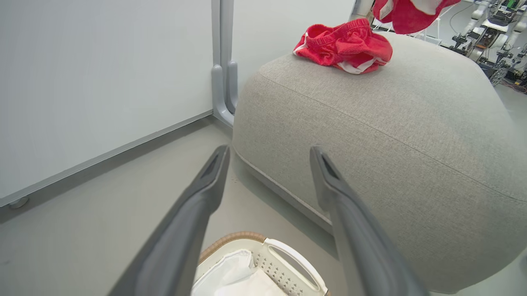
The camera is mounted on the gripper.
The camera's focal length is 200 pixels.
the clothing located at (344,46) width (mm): 89
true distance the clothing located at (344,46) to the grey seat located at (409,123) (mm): 179
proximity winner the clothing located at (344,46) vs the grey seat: grey seat
